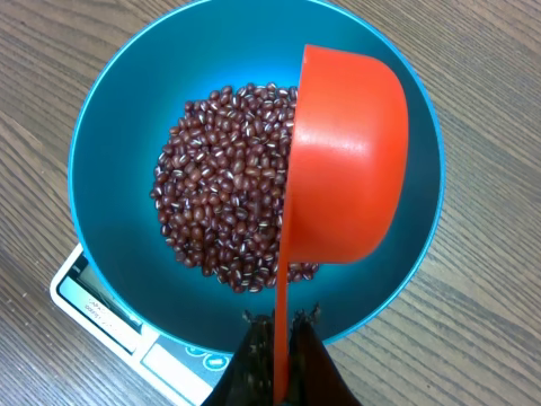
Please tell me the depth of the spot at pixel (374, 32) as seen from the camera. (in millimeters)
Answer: 163 millimeters
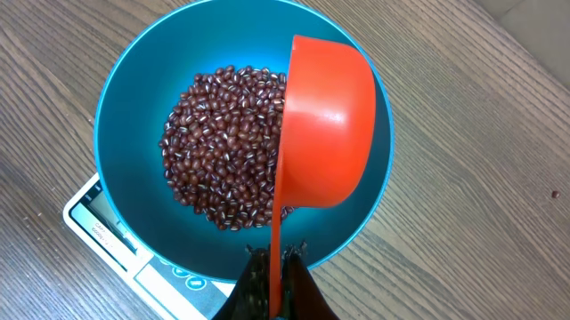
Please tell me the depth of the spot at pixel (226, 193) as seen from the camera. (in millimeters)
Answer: 202 millimeters
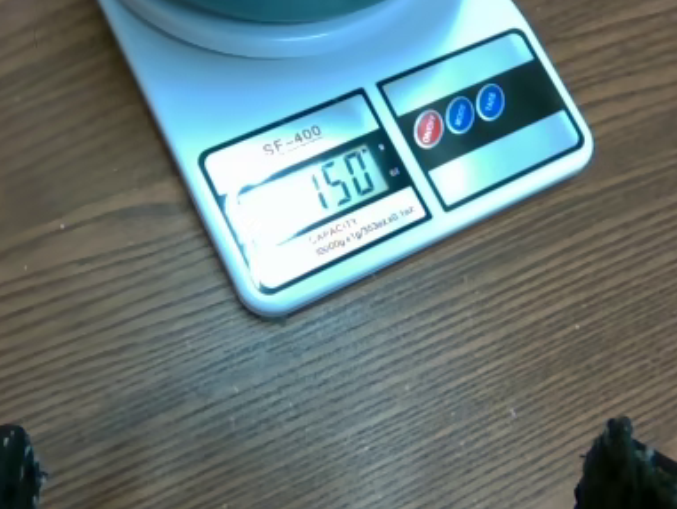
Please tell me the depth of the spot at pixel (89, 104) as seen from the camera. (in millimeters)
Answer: 226 millimeters
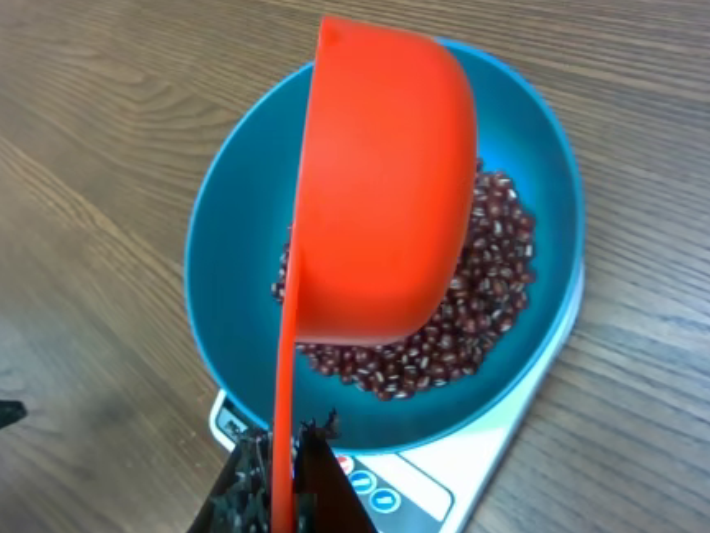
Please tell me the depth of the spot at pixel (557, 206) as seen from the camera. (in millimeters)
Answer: 208 millimeters
